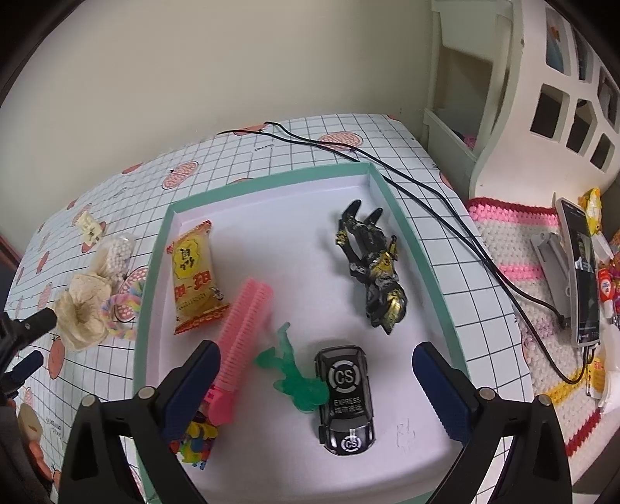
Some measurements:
farther from viewpoint the pink comb at x=242, y=337 vs the pink crocheted mat at x=515, y=248 = pink crocheted mat
distance camera to the yellow snack packet at x=194, y=277 (inches) = 6.8
nearer item, the spot at pixel x=283, y=432 vs the green-rimmed white tray at x=267, y=182 = spot at pixel x=283, y=432
